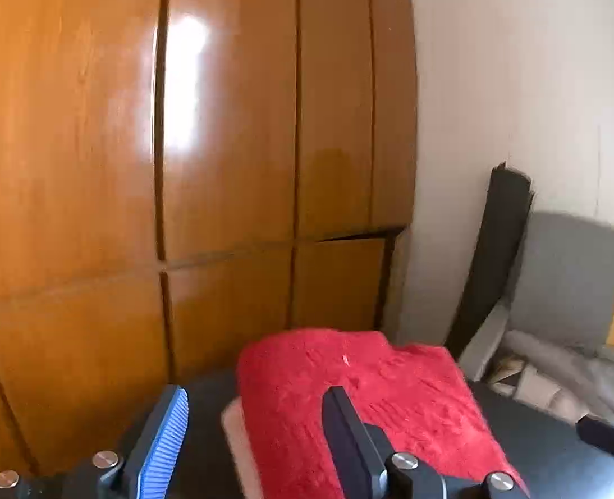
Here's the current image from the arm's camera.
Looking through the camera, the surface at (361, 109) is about 109 cm away.
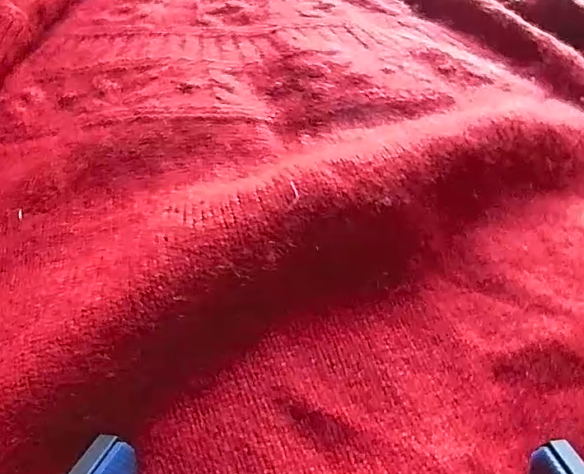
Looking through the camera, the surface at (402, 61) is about 23 cm away.
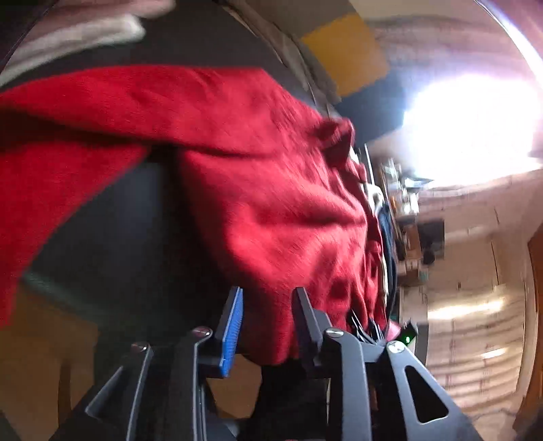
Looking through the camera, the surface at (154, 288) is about 12 cm away.
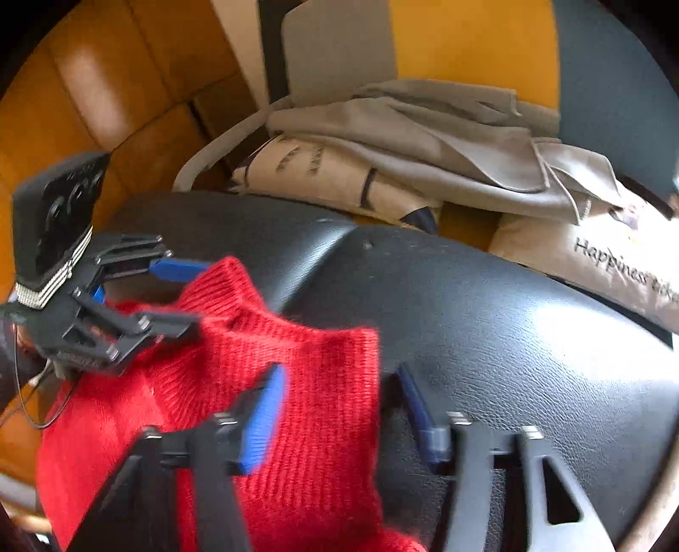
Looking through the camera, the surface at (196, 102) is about 75 cm away.
